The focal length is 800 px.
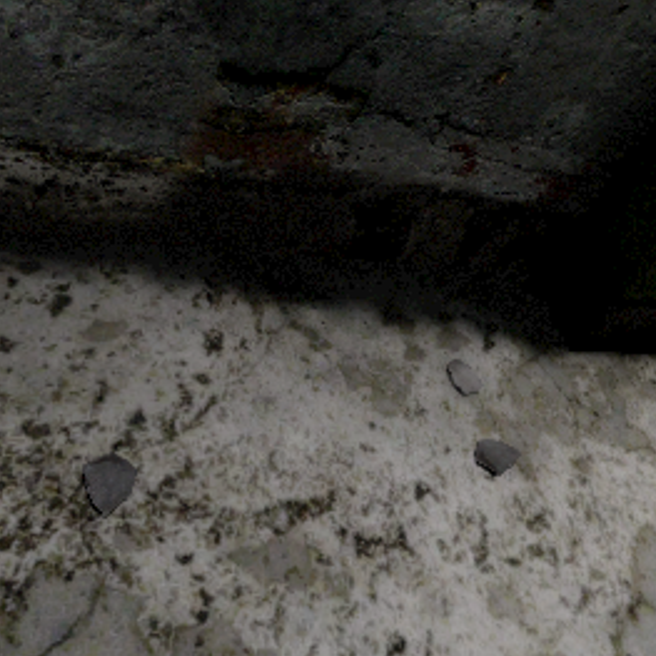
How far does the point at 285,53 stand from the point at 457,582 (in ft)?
5.94

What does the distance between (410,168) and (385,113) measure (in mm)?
305

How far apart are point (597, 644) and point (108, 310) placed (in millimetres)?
2027

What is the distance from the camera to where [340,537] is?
101 inches

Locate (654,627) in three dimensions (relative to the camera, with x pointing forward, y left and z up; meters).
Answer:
(2.72, -1.18, -1.07)

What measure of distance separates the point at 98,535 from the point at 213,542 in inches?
12.8

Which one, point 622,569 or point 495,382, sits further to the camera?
point 495,382

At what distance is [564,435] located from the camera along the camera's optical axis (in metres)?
3.20

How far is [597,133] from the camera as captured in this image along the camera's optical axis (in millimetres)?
3208

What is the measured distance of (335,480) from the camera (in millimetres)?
2698

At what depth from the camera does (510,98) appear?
296cm

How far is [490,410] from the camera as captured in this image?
10.3ft

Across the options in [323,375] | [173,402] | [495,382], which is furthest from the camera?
[495,382]

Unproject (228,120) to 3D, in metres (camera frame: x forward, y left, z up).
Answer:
(2.76, 0.32, 0.70)

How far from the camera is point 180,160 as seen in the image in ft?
9.36

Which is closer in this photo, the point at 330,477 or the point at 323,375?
the point at 330,477

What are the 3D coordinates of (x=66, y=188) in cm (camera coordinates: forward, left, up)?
(284, 87, 47)

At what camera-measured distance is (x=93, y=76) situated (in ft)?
8.30

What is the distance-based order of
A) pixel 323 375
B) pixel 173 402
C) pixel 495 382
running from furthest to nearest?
1. pixel 495 382
2. pixel 323 375
3. pixel 173 402

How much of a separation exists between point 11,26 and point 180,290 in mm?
1033

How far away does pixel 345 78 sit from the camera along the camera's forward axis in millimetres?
2732

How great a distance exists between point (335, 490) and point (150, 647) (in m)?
0.77
